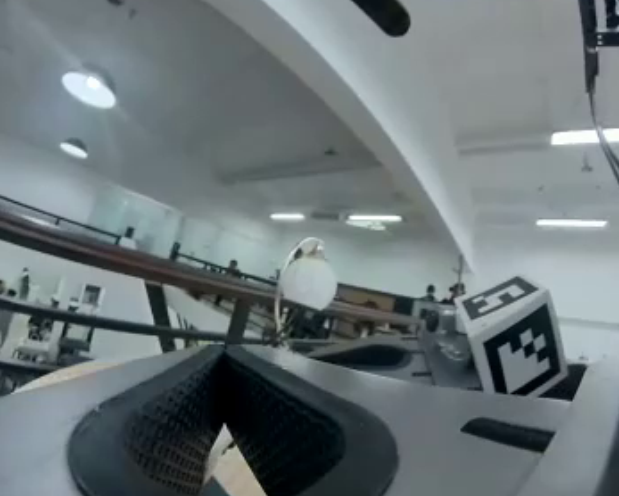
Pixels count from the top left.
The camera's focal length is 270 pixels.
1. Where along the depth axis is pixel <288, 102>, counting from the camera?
About 305.5cm.
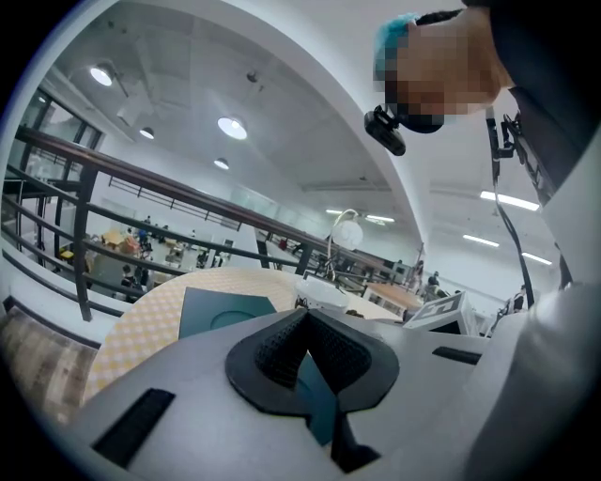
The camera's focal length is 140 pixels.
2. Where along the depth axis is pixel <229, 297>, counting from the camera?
About 21.2cm.
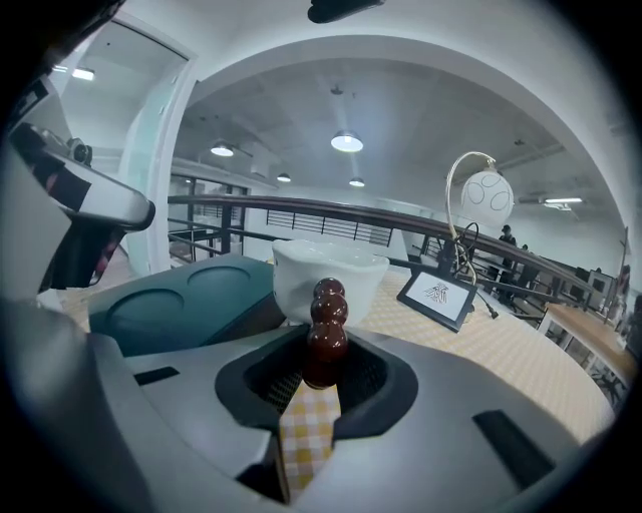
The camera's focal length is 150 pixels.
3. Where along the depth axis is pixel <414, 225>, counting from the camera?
About 62.3cm.
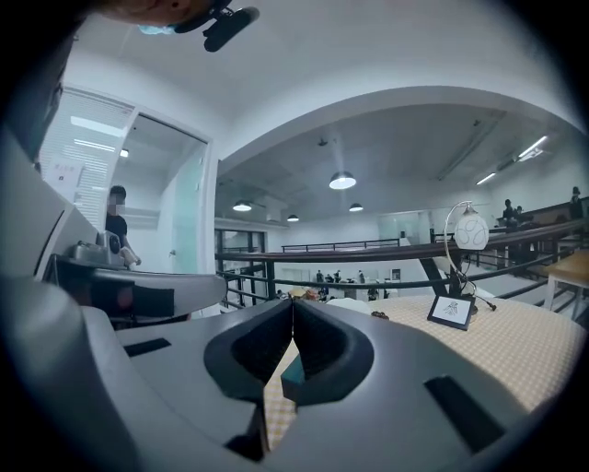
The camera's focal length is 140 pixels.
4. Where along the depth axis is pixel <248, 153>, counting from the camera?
About 142.5cm.
